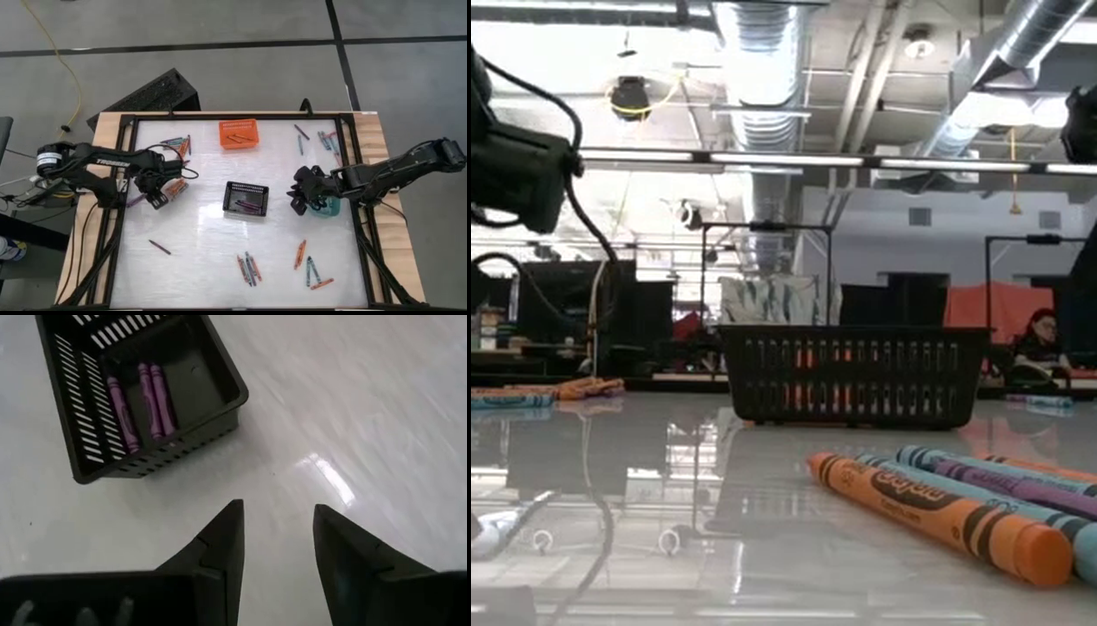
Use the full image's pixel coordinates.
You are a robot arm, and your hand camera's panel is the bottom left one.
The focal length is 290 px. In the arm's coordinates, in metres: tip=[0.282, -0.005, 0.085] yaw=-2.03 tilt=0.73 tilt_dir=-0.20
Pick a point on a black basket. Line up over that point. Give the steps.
Black basket: pixel (142, 389)
Spot straight below the gripper: (297, 538)
Offset right in the image ≈ -0.120 m
Offset up in the image ≈ 0.120 m
Image right, in the arm's axes = (cos(yaw), sin(yaw)) = (cos(-2.03), sin(-2.03)) = (-0.443, -0.896)
Image up, in the arm's axes = (-sin(yaw), cos(yaw)) = (0.896, -0.443)
Move = offset right × image right + offset up × image up = -0.120 × (-0.443, -0.896) + 0.120 × (0.896, -0.443) = (0.161, 0.054) m
Target = tip + move = (0.282, -0.005) + (0.161, 0.054) = (0.443, 0.049) m
Length of the move = √(0.161² + 0.054²) = 0.170 m
Lined up already (within 0.02 m)? 0.170 ≥ 0.02, so no
